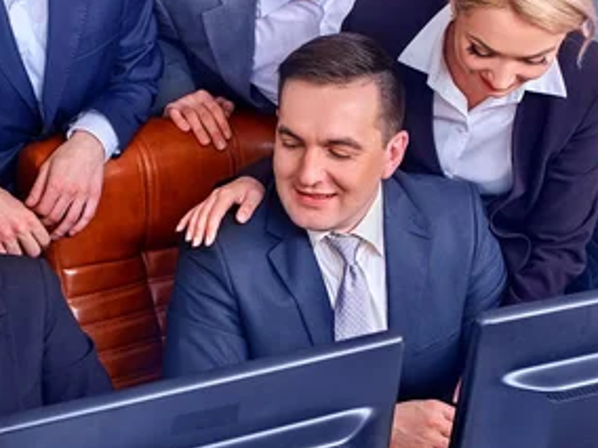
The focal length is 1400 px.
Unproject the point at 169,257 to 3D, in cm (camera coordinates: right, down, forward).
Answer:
(-25, 6, 265)

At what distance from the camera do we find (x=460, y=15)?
2263 mm

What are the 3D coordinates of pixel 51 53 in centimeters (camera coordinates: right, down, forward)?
(-47, -33, 268)

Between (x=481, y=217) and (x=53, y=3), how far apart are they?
91 cm

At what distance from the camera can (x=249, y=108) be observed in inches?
111

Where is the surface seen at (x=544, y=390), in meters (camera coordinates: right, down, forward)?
(0.27, 0.18, 1.54)

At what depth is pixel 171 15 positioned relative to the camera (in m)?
2.89

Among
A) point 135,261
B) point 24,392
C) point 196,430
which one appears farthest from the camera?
point 135,261

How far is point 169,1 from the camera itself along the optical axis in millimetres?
2888

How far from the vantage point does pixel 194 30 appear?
2.86 metres

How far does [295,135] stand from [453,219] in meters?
0.33

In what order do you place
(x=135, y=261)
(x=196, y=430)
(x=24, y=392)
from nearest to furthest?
1. (x=196, y=430)
2. (x=24, y=392)
3. (x=135, y=261)

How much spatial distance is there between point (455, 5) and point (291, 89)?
0.30 m

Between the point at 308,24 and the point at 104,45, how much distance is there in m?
0.41

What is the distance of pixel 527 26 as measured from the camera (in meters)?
2.18

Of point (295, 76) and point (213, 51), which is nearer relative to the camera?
point (295, 76)

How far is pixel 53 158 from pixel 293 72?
0.48m

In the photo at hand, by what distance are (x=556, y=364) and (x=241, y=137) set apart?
4.16 feet

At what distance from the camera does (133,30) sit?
2.76 m

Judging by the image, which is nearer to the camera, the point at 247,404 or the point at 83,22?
the point at 247,404

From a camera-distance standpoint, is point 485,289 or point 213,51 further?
point 213,51

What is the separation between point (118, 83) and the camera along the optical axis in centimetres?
272

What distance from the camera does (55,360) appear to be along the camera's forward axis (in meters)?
2.22
